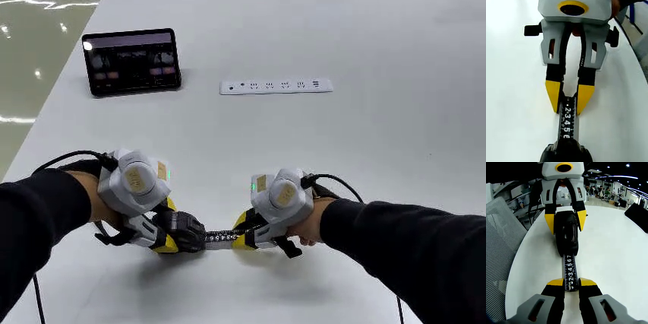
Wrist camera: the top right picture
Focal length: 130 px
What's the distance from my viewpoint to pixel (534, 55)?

11.5 inches

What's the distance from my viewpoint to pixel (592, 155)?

6.1 inches

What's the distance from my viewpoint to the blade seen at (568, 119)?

7.1 inches

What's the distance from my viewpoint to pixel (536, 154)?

6.1 inches

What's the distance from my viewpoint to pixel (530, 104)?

8.1 inches

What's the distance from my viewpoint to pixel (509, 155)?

5.9 inches

